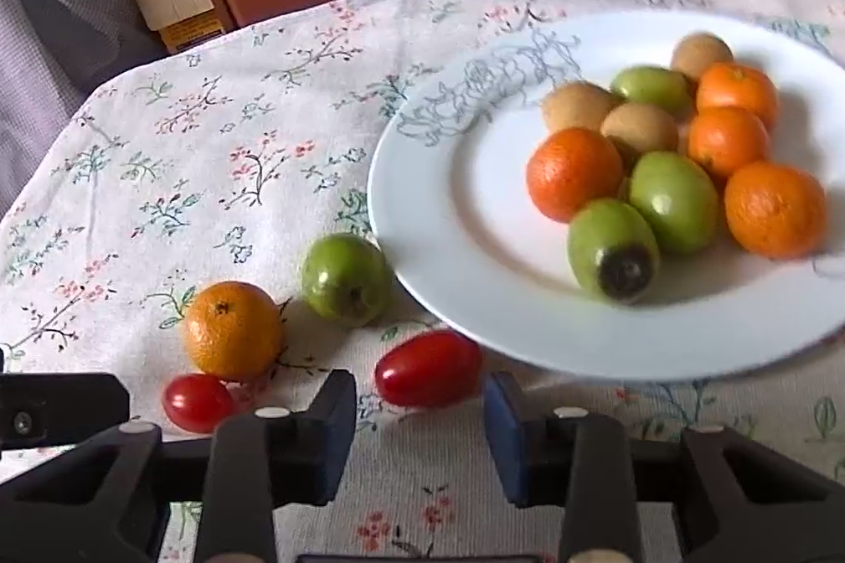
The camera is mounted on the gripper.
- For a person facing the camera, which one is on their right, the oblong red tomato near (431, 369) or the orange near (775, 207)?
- the oblong red tomato
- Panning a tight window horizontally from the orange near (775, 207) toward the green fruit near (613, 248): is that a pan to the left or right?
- left
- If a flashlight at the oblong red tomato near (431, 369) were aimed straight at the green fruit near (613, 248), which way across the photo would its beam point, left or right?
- right
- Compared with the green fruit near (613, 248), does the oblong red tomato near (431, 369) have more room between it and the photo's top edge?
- yes
